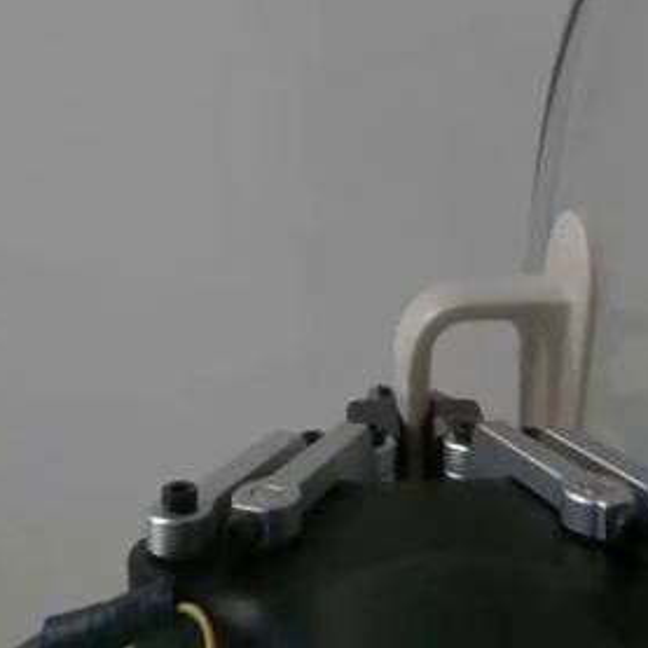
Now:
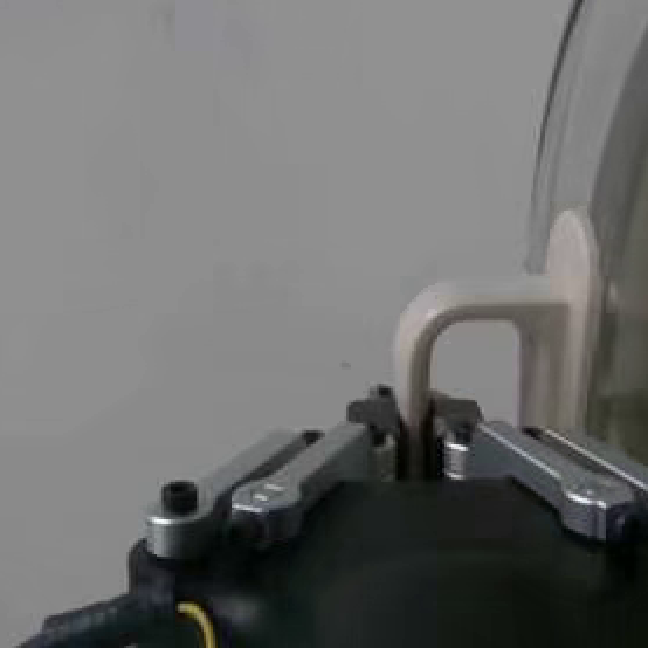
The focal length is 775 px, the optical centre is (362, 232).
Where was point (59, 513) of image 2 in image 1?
[241, 193]
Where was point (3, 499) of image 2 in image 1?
[192, 186]
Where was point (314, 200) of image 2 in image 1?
out of view
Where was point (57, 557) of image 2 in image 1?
[244, 233]
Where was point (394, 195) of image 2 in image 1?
out of view
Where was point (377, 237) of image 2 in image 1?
out of view
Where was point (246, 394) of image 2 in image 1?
[395, 61]
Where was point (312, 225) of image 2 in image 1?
out of view
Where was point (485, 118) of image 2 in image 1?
out of view
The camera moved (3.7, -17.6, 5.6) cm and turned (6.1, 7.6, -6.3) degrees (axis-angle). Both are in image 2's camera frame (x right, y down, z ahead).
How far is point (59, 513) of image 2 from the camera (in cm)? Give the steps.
Same point in image 1: (241, 193)
Lens distortion: small
With the camera's turn undone = (241, 193) rotated by (-6.1, -7.6, 6.3) degrees = (134, 256)
Shift in y = 256 − 513 = -257 px
Pixels from centre = 256 − 232 = 24 px
Depth = (focal length × move down − pixels from centre × move ahead) / shift = (775 × (-17.6) − 24 × 5.6) / (-257) = (-13640 − 134.4) / (-257) = -13774.4 / (-257) = 53.6 cm
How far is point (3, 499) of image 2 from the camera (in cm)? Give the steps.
Same point in image 1: (192, 186)
Lens distortion: small
With the camera's turn undone = (192, 186) rotated by (-6.1, -7.6, 6.3) degrees = (83, 243)
Shift in y = 243 − 499 = -256 px
Pixels from centre = 243 − 232 = 11 px
Depth = (focal length × move down − pixels from centre × move ahead) / shift = (775 × (-17.6) − 11 × 5.6) / (-256) = (-13640 − 61.6) / (-256) = -13701.6 / (-256) = 53.5 cm
